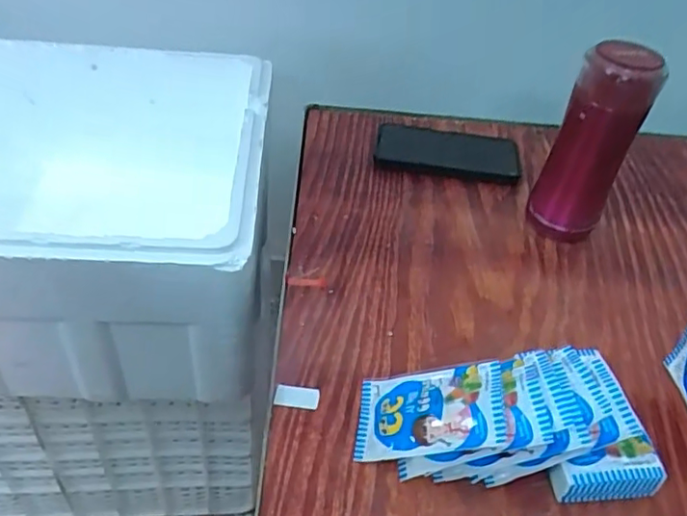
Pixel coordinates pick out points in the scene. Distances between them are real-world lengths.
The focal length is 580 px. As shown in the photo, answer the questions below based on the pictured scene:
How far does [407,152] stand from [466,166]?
0.236 feet

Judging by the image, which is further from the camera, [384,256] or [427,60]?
[427,60]

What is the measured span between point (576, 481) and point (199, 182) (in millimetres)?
807

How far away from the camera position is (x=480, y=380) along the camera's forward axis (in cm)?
40.8

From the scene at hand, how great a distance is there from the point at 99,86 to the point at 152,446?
527 mm

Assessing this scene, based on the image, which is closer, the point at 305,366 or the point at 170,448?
the point at 305,366

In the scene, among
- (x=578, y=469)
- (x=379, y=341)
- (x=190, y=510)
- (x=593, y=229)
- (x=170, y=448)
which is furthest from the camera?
(x=190, y=510)

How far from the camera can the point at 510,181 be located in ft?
2.20

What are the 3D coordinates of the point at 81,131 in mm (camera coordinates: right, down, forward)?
(-415, -200, 910)

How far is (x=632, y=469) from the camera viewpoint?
0.39 meters

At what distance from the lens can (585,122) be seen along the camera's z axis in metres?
0.52

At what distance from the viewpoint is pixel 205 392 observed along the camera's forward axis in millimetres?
641

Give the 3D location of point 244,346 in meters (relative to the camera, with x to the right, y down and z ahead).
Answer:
(-0.101, 0.089, 0.589)

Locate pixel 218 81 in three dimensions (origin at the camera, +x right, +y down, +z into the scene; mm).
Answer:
(-175, -248, 808)

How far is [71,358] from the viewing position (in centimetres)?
59.4

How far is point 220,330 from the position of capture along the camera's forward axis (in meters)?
0.57

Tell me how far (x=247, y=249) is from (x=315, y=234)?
0.08 metres

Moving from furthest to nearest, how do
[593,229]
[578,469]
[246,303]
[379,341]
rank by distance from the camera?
[593,229] → [246,303] → [379,341] → [578,469]

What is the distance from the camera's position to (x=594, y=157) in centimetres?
53.8

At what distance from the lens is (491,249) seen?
580 mm

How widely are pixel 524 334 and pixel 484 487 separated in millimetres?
156

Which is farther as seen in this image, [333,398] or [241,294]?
[241,294]

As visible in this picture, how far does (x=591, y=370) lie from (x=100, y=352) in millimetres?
458
